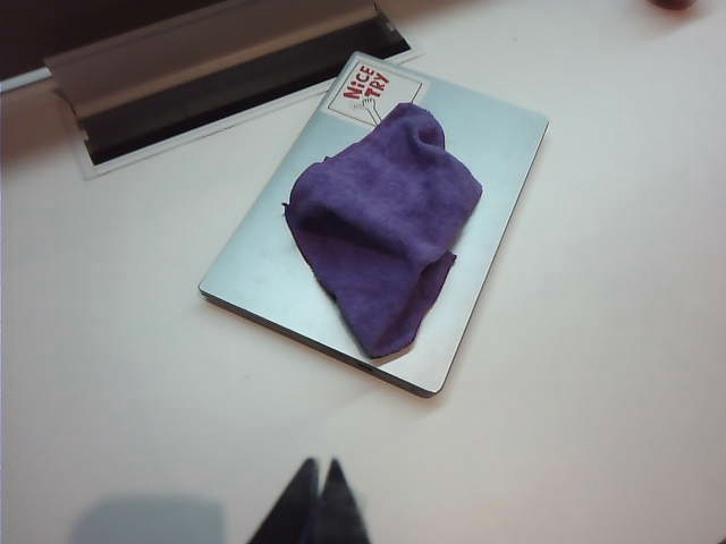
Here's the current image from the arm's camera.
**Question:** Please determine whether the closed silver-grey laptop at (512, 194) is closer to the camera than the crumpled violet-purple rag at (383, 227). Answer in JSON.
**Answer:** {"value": false}

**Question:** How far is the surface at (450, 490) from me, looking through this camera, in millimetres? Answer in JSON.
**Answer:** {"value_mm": 401}

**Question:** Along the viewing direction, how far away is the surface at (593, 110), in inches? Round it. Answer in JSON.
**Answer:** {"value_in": 23}

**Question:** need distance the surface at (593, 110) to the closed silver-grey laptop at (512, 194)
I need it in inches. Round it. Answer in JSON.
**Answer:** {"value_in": 7}

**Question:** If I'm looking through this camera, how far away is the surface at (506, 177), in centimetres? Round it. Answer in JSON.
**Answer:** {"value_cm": 51}

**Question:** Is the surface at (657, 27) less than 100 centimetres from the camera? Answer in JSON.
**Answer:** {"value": true}

